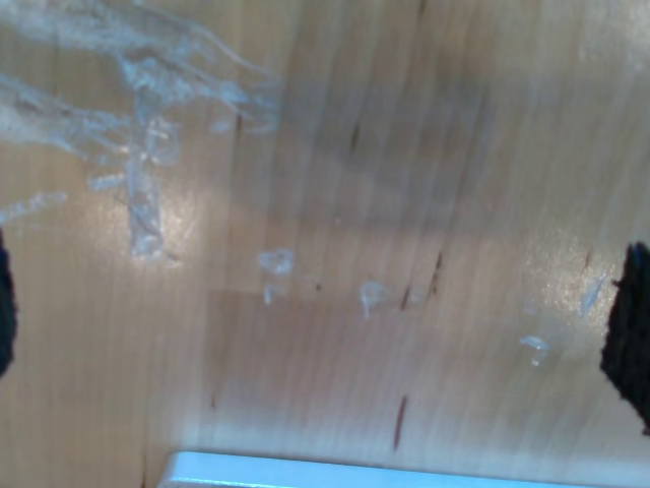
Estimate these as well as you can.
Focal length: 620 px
Query: Guess how far point (473, 302) is from the lens. Measure in cm. Just the number.
Result: 12.9
Query: Guess how far point (456, 231) is from the lens. Measure in cm. Just the number.
Result: 12.2
Query: Guess how far point (578, 188) is from the lens. Measure in cm. Just the number.
Result: 11.7
Query: Guess how far point (411, 128) is from the lens. Measure in cm. Just the number.
Result: 11.2
Query: Guess how far point (570, 86) is from the lens. Measure in cm. Just the number.
Result: 10.9
Query: Guess how far point (587, 231) is from the lens. Measure in cm. Just the number.
Result: 12.1
Query: What depth does the camera see point (481, 333) at, in cm? Just the number.
Result: 13.3
